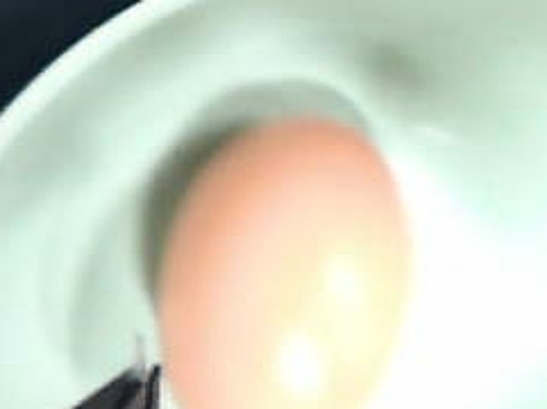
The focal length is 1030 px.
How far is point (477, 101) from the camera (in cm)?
18.4
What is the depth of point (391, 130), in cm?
19.5
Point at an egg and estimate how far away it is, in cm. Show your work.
Position in the image: (282, 282)
Endpoints: (155, 290), (407, 290)
Size in the image = 407 - 155 = 252 px
Real size: about 4.3 cm
Distance = focal length * real size / size in the image = 1030 * 4.3 / 252 = 17.6 cm
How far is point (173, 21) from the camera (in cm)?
14.4
